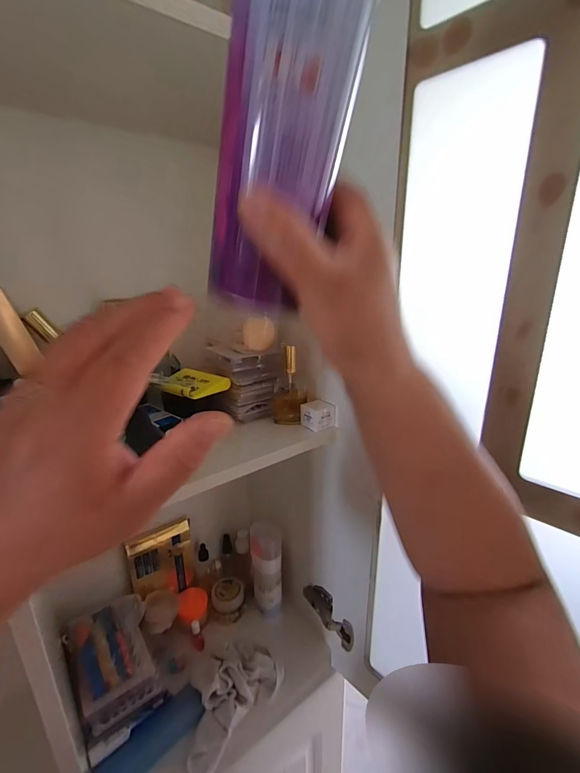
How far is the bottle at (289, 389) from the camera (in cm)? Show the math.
Opposite edges: (295, 346), (278, 424)
Real size ≈ 11.8 cm
Size in the image = √((295 - 278)² + (424 - 346)²) = 80 px
Focal length ≈ 360 px
Depth = focal length · real size / size in the image = 360 · 11.8 / 80 = 53.1 cm
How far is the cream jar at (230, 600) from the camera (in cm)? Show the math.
Opposite edges: (227, 577), (227, 623)
Real size ≈ 9.2 cm
Size in the image = 623 - 577 = 46 px
Depth = focal length · real size / size in the image = 360 · 9.2 / 46 = 72.0 cm
